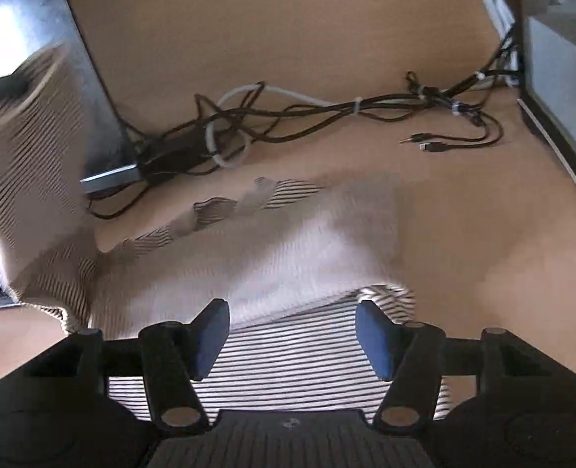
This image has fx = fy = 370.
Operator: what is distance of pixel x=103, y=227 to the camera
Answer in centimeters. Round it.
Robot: 44cm
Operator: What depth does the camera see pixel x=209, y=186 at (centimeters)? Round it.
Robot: 43cm
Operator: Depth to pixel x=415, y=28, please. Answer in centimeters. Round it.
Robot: 36cm
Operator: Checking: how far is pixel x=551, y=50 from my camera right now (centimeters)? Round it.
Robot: 23cm
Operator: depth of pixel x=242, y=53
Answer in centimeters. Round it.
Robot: 41cm
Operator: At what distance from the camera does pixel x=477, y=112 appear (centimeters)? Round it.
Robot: 35cm
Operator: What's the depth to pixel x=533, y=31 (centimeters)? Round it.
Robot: 26cm
